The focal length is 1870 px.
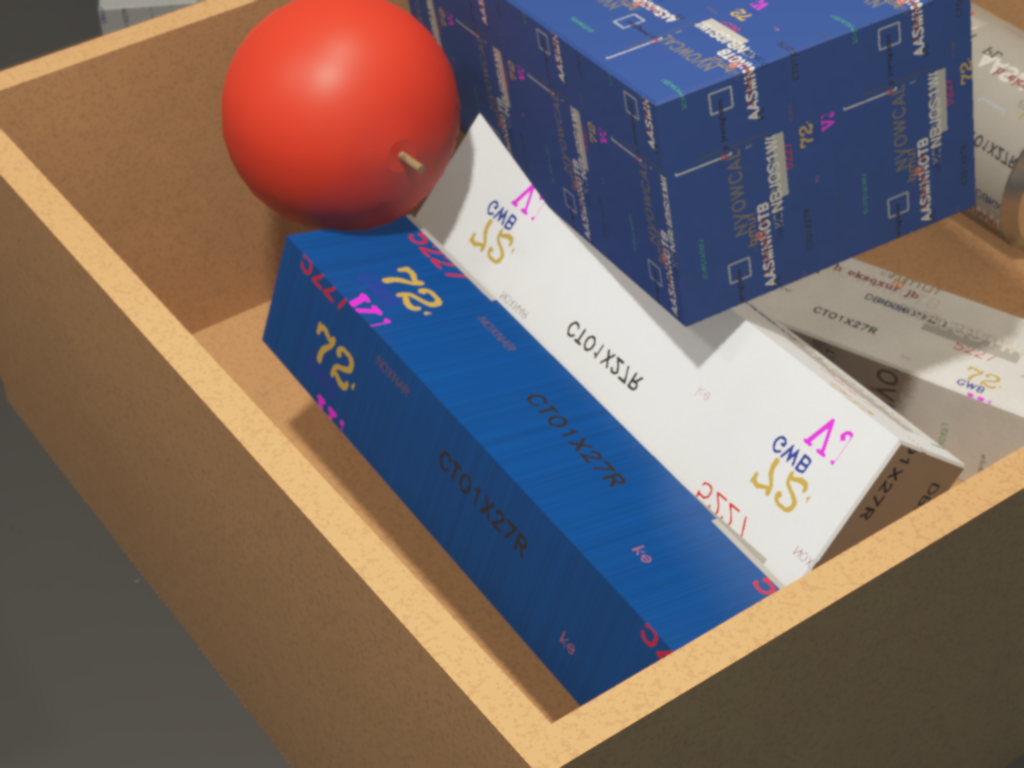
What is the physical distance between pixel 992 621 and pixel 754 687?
86 mm

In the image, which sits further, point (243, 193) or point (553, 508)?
point (243, 193)

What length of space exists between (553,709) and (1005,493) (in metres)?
0.157

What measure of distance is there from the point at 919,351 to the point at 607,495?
0.478 feet

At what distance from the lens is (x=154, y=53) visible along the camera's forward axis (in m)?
0.573

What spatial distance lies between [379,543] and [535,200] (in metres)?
0.178

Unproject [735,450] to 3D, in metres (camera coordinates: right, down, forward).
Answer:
(0.060, 0.018, 0.498)

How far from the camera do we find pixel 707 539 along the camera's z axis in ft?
1.580

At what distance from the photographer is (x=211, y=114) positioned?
59.9 centimetres

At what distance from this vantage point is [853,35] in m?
0.472

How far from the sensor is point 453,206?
22.83 inches

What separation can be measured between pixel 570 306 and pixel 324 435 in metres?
0.108

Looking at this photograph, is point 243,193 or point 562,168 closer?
point 562,168

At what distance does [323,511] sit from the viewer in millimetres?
417

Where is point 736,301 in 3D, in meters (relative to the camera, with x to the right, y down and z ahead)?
(0.060, -0.022, 0.496)

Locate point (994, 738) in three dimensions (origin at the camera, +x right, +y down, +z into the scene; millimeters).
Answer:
(127, 94, 494)

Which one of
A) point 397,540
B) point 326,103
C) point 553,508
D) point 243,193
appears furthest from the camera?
point 243,193

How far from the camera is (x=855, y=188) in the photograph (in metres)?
0.496

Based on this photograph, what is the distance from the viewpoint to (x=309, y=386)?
1.792 ft

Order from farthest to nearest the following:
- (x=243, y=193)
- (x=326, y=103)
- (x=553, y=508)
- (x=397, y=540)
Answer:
1. (x=243, y=193)
2. (x=397, y=540)
3. (x=326, y=103)
4. (x=553, y=508)

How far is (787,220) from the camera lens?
49.1cm

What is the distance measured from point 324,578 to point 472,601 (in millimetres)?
134

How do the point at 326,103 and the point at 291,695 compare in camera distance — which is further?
the point at 326,103
